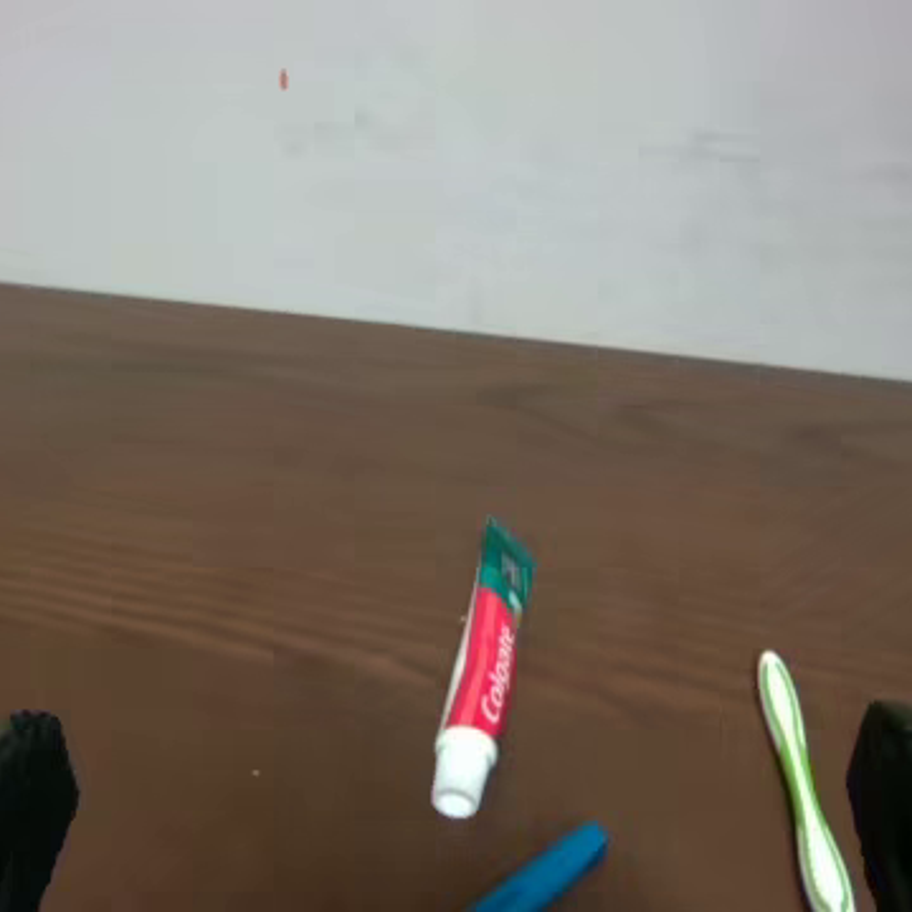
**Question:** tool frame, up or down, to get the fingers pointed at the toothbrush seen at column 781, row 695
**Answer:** In the gripper's own frame, pointing straight at the toothbrush seen at column 781, row 695 requires the gripper to move down.

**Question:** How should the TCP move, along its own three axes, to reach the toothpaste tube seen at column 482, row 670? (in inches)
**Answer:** It's 0.6 in right, 5.2 in down and 6.6 in forward in the gripper's frame.

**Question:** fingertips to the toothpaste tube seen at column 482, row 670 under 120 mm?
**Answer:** No

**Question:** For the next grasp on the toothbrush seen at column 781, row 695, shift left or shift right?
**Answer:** From what I can see, right.

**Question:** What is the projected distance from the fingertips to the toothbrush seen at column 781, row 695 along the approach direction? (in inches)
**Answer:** 6.8 in ahead.

